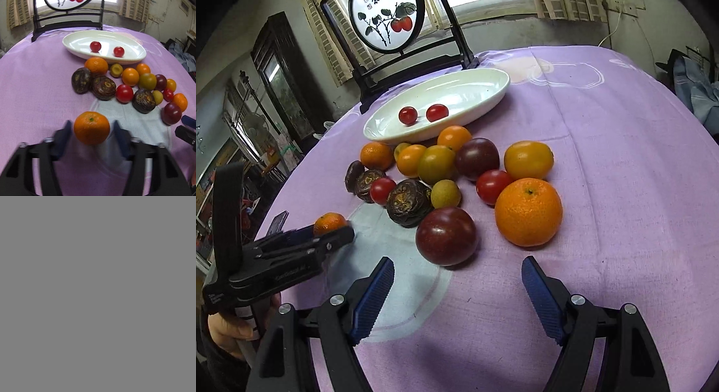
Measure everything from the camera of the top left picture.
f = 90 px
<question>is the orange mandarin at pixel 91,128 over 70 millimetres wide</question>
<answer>no</answer>
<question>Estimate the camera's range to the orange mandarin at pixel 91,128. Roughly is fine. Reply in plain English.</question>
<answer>The orange mandarin at pixel 91,128 has a depth from the camera of 95 millimetres.</answer>
